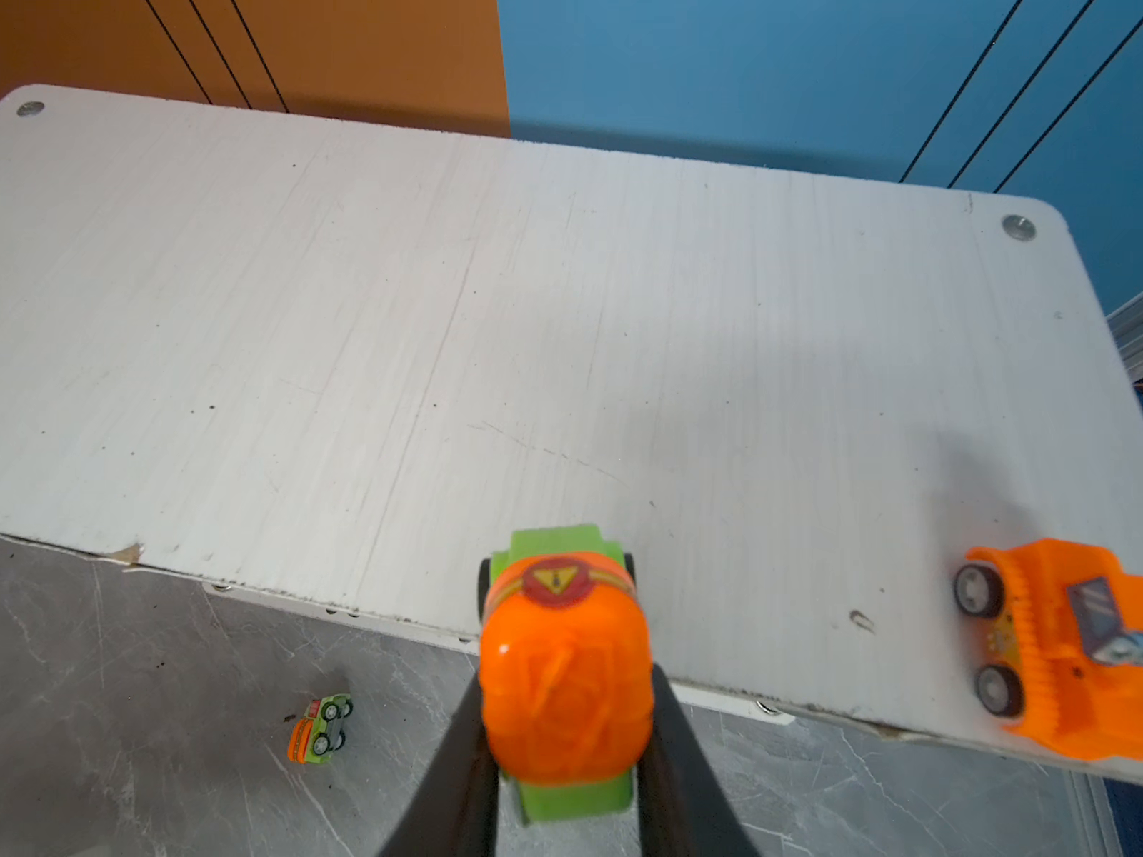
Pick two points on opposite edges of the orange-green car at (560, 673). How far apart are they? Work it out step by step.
Actual size ≈ 2.5 cm
Endpoints: (479, 680), (653, 666)
Size in the image = √((653 − 479)² + (680 − 666)²) = 175 px
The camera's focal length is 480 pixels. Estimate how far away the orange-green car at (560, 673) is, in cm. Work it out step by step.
Depth = focal length × actual size ÷ size in the image = 480 × 2.5 ÷ 175 = 6.9 cm
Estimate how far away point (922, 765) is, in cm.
40.8
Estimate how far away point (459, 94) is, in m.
0.386
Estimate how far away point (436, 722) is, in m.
0.424
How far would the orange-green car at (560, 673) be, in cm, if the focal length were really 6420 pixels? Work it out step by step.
Depth = focal length × actual size ÷ size in the image = 6420 × 2.5 ÷ 175 = 91.7 cm
